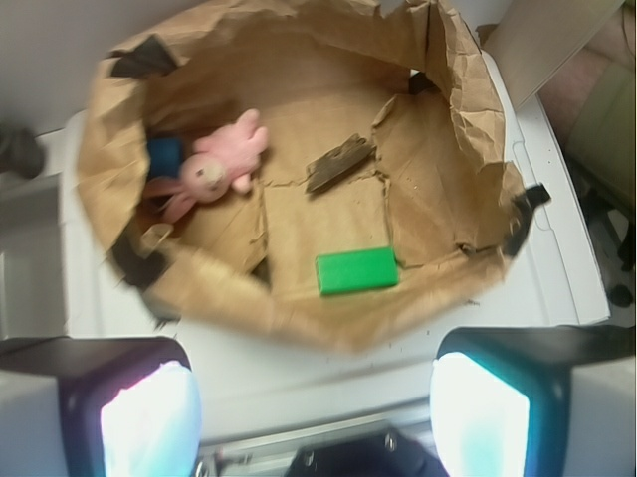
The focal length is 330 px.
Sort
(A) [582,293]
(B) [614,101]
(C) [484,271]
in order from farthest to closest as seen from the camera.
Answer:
(B) [614,101]
(A) [582,293]
(C) [484,271]

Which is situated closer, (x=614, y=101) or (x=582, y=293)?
(x=582, y=293)

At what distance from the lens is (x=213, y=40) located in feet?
0.66

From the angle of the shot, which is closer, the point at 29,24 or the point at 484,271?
the point at 484,271

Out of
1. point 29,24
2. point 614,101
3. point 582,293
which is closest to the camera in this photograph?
point 29,24

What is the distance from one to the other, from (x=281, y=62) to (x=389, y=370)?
0.27 m

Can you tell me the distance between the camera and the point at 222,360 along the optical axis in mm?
254

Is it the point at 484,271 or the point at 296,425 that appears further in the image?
the point at 296,425

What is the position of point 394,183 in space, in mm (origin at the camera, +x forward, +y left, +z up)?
(277, -78, 51)

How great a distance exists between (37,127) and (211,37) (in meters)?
0.22

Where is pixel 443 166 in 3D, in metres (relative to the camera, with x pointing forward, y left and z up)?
(0.276, -0.120, 0.066)

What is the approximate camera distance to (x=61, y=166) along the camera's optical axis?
0.955ft

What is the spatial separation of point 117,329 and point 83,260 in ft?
0.22

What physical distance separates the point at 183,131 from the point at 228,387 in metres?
0.22

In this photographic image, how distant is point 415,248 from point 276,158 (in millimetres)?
139

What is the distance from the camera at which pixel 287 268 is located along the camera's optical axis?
0.27 metres

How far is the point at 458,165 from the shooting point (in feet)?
0.89

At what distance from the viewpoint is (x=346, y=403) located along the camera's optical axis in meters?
0.25

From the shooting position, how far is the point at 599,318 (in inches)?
10.15

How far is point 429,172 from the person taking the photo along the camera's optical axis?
0.28 m

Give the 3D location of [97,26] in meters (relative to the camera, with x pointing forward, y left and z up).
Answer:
(0.222, 0.151, 0.159)

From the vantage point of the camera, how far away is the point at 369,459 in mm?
218

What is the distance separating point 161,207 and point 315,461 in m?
0.22
